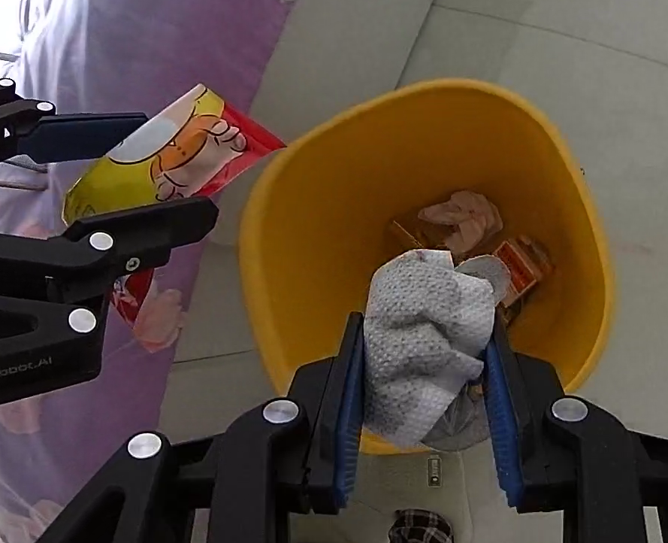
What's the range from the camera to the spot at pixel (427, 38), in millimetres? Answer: 641 millimetres.
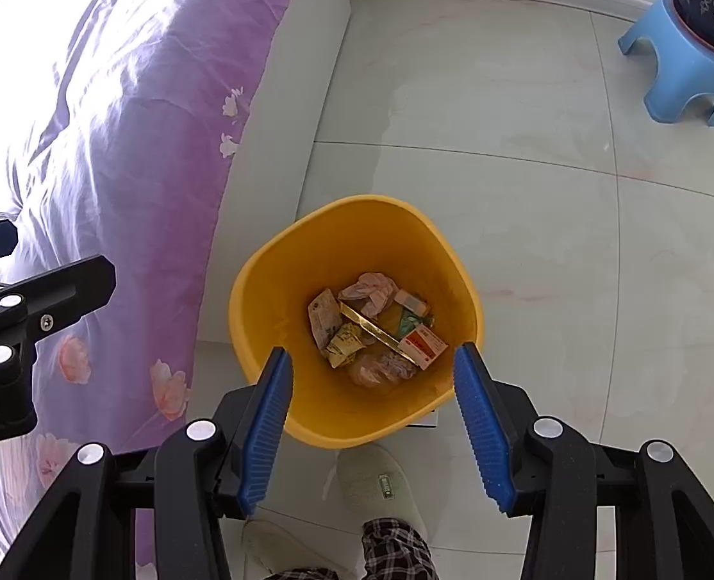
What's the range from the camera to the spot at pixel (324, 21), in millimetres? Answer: 708 millimetres.
